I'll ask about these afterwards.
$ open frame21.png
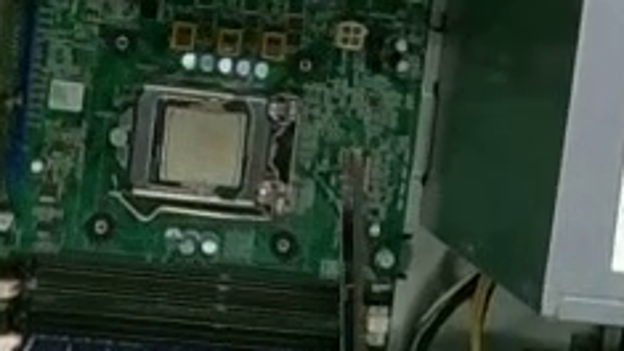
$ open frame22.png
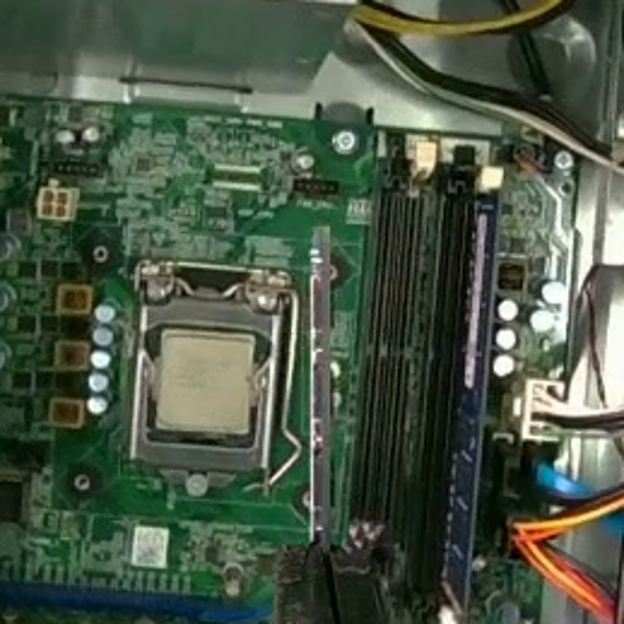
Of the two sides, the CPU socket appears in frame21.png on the left.
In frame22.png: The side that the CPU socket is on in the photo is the left.
